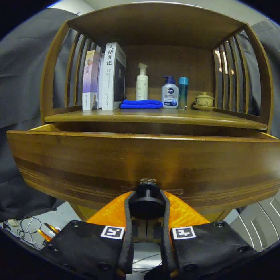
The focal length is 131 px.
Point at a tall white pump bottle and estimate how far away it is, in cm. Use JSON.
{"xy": [142, 82], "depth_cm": 42.9}
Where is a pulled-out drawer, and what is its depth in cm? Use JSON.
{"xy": [153, 160], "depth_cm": 13.7}
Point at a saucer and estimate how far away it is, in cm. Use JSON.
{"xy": [203, 107], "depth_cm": 44.6}
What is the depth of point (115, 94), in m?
0.384
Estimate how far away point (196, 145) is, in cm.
13.0
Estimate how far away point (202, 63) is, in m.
0.465
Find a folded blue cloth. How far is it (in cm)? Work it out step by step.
Position in the image: (141, 104)
Edges: (120, 104), (163, 104)
Span in pixels = 163 - 120 = 43 px
Real span ≈ 13.6 cm
Distance = focal length · real span / span in pixels = 131 · 13.6 / 43 = 41.4 cm
